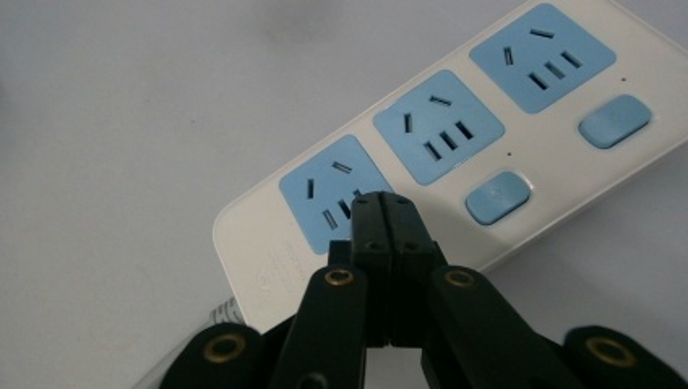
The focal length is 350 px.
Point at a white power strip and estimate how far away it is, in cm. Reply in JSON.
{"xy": [537, 117], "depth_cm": 11.3}
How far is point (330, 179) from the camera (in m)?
0.127
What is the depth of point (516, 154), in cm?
11.1
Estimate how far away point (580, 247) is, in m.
0.122
